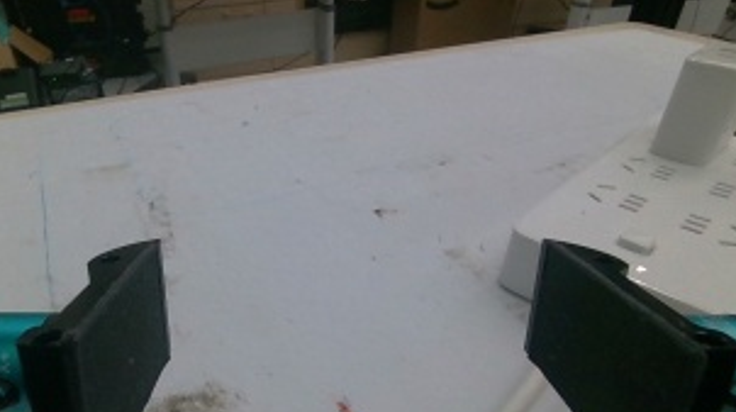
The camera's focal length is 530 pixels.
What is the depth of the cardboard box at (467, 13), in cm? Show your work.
True span ≈ 58.2 cm
Edge pixels: (393, 13), (513, 13)
Span in pixels = 513 − 393 = 120 px
Depth = focal length × true span / span in pixels = 530 × 58.2 / 120 = 257.1 cm
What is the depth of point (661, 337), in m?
0.072
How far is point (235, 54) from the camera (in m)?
1.876
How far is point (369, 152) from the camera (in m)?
0.350
